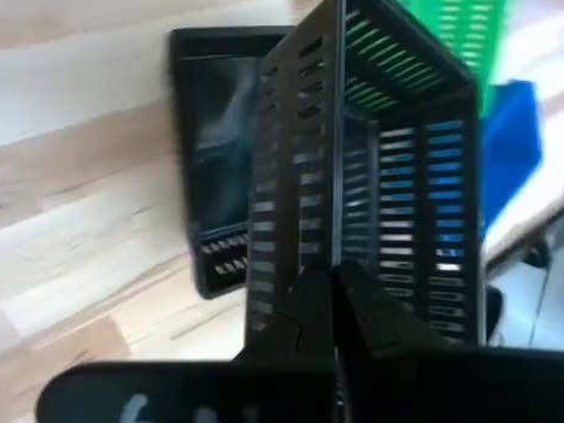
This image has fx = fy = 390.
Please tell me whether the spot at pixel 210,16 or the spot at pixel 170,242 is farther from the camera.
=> spot at pixel 170,242
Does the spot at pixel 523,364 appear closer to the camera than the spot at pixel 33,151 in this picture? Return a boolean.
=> true
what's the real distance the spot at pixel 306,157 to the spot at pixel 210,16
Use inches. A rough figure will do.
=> 7
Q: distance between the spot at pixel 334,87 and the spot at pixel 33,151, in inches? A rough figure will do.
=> 7
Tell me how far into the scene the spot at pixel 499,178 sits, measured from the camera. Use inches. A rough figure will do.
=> 17
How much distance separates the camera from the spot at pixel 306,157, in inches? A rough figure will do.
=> 5
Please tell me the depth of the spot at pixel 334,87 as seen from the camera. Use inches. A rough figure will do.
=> 4
